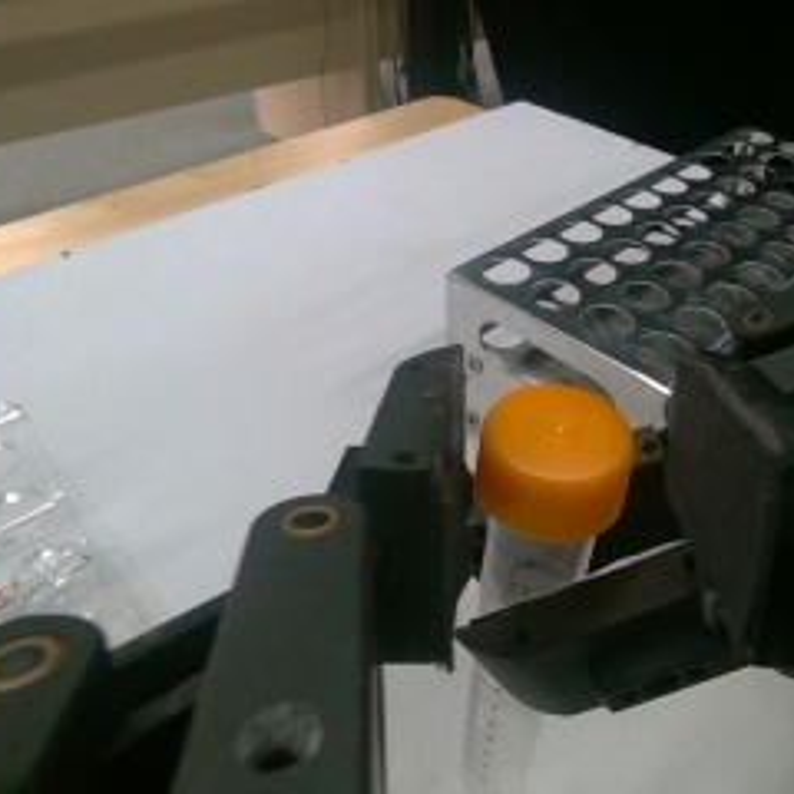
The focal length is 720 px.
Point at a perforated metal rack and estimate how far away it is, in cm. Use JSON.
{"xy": [610, 289], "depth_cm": 27.0}
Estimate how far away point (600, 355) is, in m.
0.24
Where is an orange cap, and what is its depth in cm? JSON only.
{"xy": [557, 438], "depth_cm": 9.5}
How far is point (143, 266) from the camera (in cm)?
40.4
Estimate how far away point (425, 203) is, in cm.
48.1
